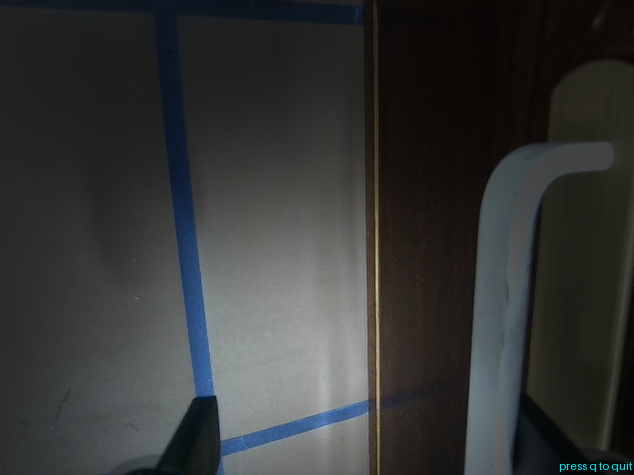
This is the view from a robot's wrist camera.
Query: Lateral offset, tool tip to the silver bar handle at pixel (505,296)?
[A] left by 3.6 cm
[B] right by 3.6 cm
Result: [B] right by 3.6 cm
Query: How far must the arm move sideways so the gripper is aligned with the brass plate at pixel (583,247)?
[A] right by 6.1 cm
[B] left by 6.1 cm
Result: [A] right by 6.1 cm
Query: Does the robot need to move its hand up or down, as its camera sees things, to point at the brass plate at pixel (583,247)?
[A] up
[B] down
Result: [A] up
